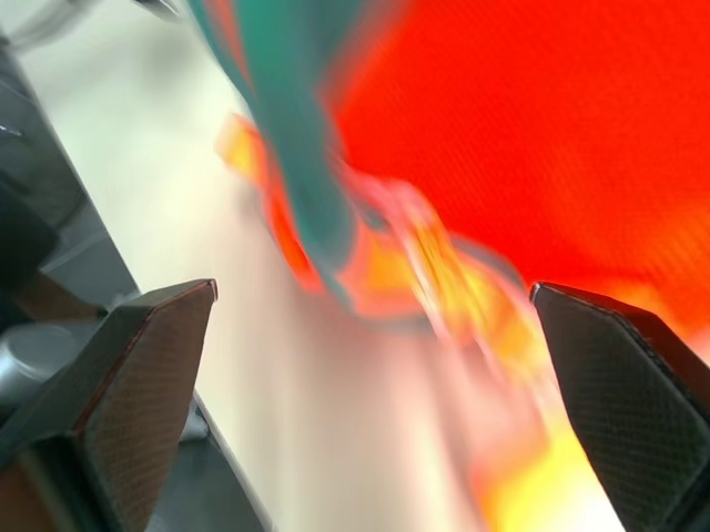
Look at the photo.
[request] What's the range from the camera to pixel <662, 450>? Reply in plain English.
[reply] 62 mm.
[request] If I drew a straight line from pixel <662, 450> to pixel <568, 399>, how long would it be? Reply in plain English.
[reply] 28 mm
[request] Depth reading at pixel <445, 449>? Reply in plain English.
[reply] Looks like 178 mm.
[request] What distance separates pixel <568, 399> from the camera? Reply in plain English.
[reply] 89 mm, roughly.
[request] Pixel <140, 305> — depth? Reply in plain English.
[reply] 78 mm.
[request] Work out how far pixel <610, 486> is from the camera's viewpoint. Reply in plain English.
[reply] Estimated at 75 mm.
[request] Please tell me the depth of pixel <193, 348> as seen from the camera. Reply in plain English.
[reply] Maybe 89 mm.
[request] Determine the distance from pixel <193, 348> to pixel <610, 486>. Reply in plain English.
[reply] They're about 81 mm apart.
